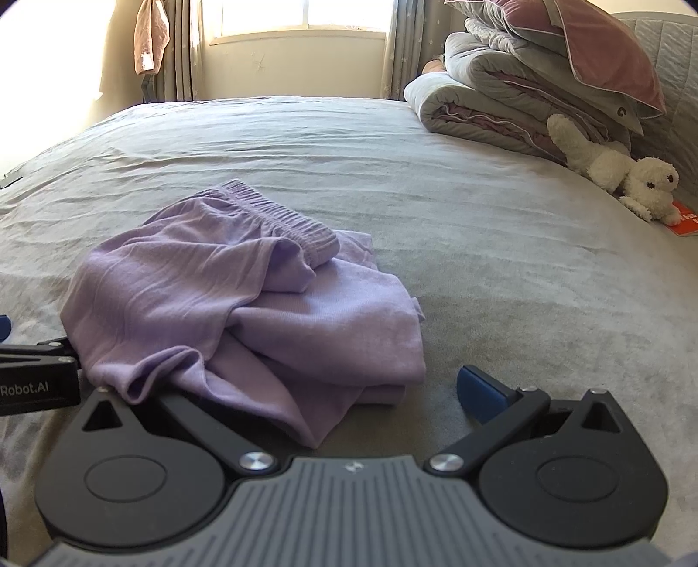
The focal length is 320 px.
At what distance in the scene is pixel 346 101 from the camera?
1.096 m

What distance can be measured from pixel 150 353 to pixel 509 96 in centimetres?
77.8

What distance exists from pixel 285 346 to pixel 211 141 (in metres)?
0.552

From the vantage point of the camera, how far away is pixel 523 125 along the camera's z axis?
1.982ft

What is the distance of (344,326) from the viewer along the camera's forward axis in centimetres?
10.3

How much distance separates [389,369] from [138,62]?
261.1 cm

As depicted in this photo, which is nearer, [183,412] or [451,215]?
[183,412]

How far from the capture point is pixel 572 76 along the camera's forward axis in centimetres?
44.5

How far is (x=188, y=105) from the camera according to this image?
44.30 inches

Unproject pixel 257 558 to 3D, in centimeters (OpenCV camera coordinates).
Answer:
(-1.3, 3.8, 3.2)

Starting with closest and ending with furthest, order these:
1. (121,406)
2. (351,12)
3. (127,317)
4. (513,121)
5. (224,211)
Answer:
(121,406), (127,317), (224,211), (513,121), (351,12)

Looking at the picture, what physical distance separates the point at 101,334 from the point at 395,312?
110 mm

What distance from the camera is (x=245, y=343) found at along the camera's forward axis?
9.8 centimetres

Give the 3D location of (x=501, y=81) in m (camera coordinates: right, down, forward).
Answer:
(0.330, -0.460, 0.550)

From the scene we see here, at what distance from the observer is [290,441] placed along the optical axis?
0.101m

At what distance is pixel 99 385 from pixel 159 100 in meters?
2.794

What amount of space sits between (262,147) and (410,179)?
0.242 m

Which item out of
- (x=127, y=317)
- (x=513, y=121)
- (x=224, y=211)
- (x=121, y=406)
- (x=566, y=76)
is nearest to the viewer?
(x=121, y=406)

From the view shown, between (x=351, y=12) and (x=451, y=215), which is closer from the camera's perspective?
(x=451, y=215)

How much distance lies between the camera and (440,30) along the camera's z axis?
1.742 m

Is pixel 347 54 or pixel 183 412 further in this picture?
pixel 347 54

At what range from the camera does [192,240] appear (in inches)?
5.02

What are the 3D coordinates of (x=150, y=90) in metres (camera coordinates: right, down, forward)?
(-1.588, -1.567, 1.822)
